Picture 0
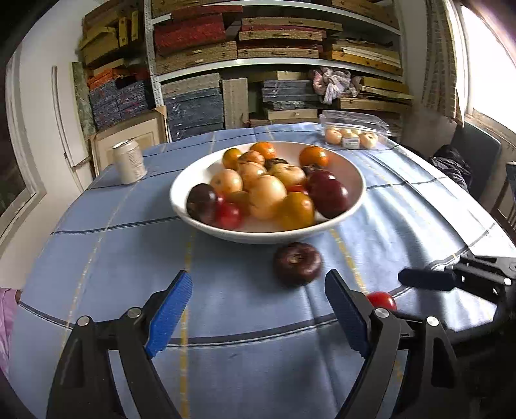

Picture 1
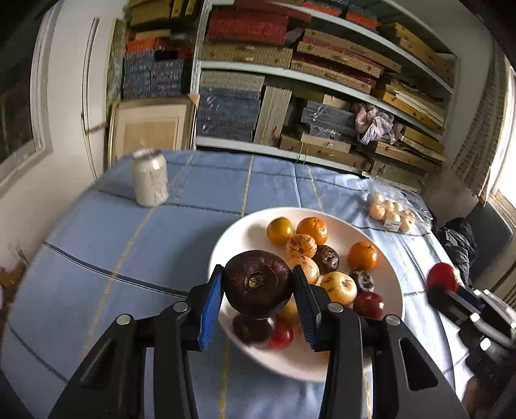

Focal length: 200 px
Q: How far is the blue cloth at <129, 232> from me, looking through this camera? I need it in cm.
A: approx. 26 cm
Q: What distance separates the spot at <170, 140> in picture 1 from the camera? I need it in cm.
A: approx. 106 cm
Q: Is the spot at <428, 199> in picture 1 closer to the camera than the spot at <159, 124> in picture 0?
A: no
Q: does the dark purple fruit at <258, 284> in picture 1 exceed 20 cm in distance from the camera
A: no
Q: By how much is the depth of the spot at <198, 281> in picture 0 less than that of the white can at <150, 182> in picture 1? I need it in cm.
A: 11 cm
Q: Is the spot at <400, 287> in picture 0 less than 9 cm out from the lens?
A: no
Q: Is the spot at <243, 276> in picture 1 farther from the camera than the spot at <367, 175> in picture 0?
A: no
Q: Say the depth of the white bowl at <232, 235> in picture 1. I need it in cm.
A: approx. 25 cm
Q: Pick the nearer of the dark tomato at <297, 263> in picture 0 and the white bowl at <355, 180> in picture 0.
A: the dark tomato
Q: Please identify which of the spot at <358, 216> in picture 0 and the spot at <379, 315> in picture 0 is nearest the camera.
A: the spot at <379, 315> in picture 0
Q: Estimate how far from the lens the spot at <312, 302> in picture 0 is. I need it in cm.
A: approx. 15 cm
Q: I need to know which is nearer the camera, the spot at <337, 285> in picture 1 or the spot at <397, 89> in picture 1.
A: the spot at <337, 285> in picture 1
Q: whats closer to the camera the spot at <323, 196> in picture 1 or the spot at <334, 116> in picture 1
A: the spot at <323, 196> in picture 1
